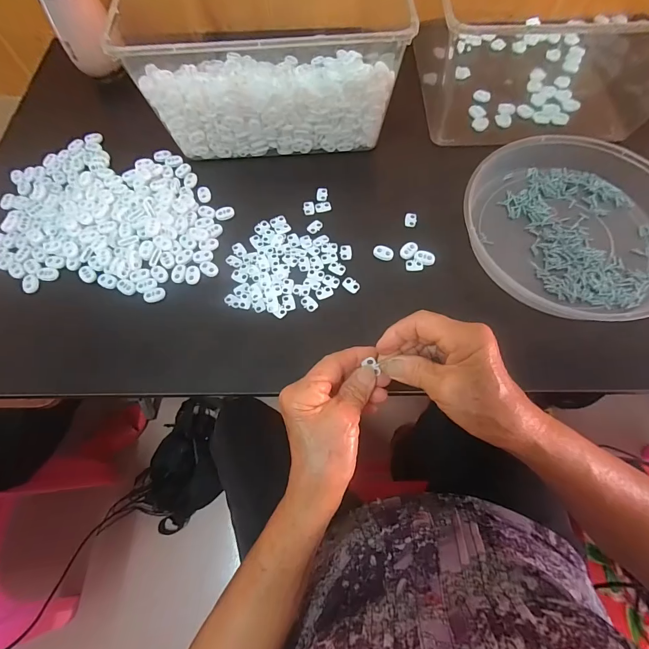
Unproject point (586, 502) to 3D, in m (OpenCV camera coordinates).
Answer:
(0.184, 0.125, 0.249)

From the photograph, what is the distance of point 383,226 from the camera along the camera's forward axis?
41.8 cm

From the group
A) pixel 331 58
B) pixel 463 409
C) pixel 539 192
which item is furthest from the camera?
pixel 331 58

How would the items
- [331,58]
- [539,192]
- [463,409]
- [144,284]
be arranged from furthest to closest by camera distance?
[331,58]
[539,192]
[144,284]
[463,409]

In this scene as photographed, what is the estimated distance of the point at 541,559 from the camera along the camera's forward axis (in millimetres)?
340

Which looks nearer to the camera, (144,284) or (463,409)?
(463,409)

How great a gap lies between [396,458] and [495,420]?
61.5 cm

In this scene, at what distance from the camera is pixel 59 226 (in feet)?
1.356

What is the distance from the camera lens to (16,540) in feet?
2.500

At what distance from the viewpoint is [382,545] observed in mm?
327

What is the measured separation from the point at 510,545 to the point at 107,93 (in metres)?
0.837

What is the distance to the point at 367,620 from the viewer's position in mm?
250

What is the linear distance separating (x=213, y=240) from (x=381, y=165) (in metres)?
0.232

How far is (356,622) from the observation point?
0.826 ft

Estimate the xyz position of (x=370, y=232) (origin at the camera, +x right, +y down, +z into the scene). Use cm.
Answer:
(5.4, -10.8, 41.4)

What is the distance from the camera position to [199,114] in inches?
15.65

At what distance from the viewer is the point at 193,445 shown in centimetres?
100.3

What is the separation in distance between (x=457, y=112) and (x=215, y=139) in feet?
1.075

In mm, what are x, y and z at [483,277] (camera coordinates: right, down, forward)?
(169, -50, 377)

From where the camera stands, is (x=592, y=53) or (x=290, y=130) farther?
(x=592, y=53)

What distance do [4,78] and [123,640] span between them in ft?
7.064

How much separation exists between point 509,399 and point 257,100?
0.383 meters

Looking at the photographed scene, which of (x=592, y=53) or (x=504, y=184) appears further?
(x=592, y=53)
